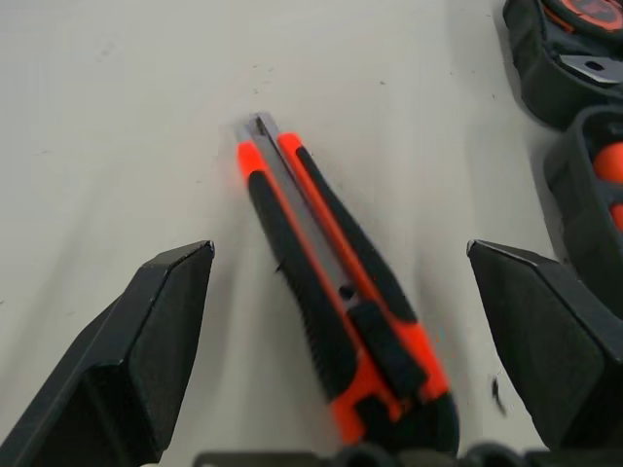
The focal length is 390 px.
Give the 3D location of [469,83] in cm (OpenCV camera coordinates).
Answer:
(8.3, -8.0, 20.0)

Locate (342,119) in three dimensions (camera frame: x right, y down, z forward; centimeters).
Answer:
(1.4, -5.2, 17.4)

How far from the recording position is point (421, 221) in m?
0.149

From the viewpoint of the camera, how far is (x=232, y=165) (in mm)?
149

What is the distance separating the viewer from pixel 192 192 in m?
0.140

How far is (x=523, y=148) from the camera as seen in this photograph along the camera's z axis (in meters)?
0.179

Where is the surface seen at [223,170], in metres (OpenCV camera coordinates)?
(-0.034, -0.025, 0.147)

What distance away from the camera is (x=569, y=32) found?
0.688 feet

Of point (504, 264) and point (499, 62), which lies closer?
point (504, 264)

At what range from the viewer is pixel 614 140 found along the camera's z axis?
164mm

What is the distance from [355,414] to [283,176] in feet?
0.283

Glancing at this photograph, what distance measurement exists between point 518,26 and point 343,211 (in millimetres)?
184

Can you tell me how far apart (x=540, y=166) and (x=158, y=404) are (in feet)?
0.589

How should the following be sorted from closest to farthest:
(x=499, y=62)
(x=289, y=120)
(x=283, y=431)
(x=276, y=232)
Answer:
1. (x=283, y=431)
2. (x=276, y=232)
3. (x=289, y=120)
4. (x=499, y=62)

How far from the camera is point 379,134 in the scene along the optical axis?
172mm

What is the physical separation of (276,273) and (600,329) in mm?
88

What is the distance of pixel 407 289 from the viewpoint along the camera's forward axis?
131 mm

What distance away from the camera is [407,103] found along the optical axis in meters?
0.186

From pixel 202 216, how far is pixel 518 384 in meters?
0.106

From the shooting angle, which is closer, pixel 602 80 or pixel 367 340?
pixel 367 340

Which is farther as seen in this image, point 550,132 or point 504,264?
point 550,132

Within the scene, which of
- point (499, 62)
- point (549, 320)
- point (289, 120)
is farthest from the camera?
point (499, 62)

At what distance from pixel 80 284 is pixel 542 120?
220 mm
